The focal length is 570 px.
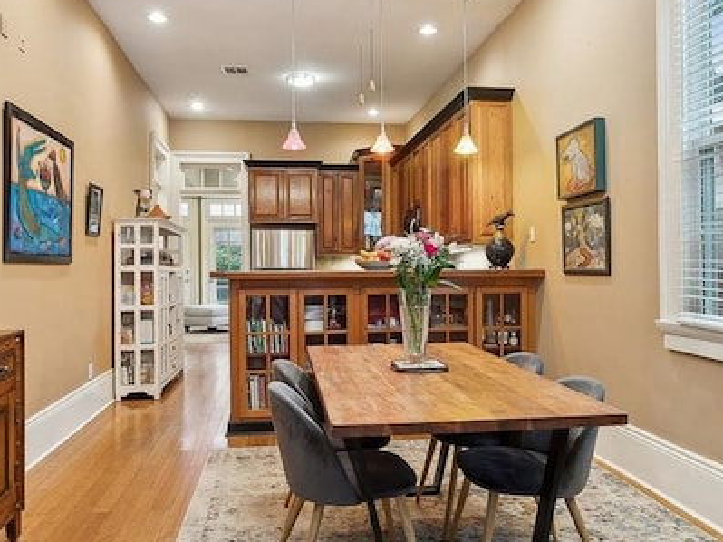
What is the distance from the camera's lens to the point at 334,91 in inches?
266

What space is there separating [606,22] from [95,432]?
4295 millimetres

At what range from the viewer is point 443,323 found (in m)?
4.21

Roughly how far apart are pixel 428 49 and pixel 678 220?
342cm

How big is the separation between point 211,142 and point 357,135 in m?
2.09

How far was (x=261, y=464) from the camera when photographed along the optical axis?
3.42 m

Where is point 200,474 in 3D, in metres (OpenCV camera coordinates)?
(-0.91, 1.15, 3.26)

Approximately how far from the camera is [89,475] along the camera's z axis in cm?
325

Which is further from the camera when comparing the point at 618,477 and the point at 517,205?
the point at 517,205

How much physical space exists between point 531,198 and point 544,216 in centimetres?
24

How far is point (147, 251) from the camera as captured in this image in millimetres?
5235

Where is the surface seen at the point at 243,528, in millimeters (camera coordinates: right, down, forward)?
(-524, 1146, 2571)

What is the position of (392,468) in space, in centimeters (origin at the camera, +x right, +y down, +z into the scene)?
(11, 72, 211)

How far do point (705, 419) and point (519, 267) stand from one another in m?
2.10

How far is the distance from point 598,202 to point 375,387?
208cm

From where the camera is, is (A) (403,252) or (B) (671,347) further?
(B) (671,347)

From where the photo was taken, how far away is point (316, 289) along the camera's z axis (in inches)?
160

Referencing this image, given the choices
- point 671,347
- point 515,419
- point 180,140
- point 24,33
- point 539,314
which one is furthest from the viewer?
point 180,140

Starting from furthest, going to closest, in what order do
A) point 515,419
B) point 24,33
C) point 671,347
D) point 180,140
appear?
point 180,140 > point 24,33 > point 671,347 > point 515,419

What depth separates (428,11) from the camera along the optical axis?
4604 mm

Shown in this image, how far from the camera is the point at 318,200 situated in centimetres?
760

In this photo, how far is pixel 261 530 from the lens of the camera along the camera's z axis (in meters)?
2.55
